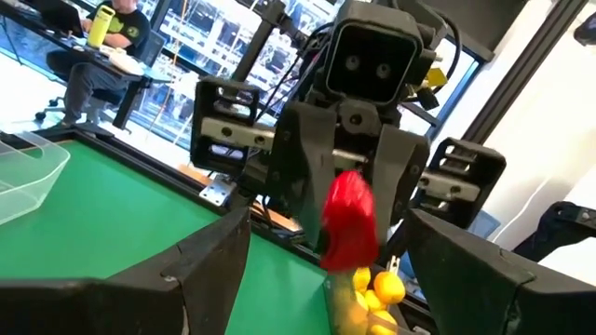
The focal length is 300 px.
In 3D, how far are the fingertips from the red pepper? Answer: 1.1 centimeters.
